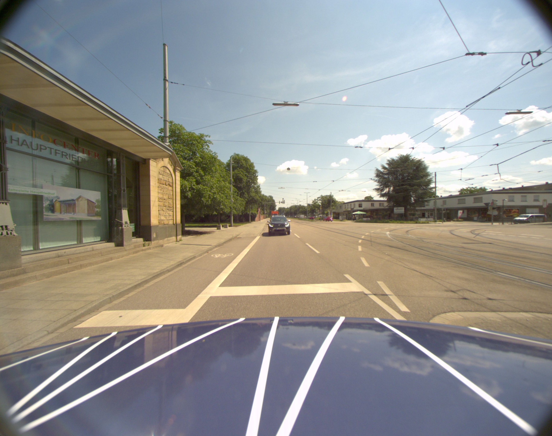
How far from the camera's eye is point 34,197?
511cm

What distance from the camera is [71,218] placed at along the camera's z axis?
6048 millimetres

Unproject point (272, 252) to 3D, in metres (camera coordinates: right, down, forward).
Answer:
(-0.20, 1.51, 8.99)

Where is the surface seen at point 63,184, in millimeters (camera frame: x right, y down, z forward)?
(-6569, -1081, 5954)

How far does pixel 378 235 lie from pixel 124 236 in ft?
54.7

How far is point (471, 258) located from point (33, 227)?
14183mm

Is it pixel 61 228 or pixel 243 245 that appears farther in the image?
pixel 243 245

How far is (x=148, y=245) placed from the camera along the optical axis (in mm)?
8828

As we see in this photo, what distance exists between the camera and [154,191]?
9287 millimetres

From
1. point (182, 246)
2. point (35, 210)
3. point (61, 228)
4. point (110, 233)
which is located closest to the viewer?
point (35, 210)

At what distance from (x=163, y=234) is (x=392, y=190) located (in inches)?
2204

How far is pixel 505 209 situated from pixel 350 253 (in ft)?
203

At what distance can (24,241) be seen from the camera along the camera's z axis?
16.6ft

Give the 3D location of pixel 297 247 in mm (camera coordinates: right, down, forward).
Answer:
(1076, 1423, 10116)

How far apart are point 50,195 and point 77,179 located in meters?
1.23

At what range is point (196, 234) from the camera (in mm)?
16529

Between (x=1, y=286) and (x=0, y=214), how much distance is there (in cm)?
152

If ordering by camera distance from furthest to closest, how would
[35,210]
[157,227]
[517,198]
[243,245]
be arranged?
[517,198] > [243,245] > [157,227] > [35,210]

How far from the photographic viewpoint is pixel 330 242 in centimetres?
1148

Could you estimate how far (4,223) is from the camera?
422 cm

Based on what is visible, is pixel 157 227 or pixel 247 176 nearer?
pixel 157 227

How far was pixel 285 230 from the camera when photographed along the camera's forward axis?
16485mm
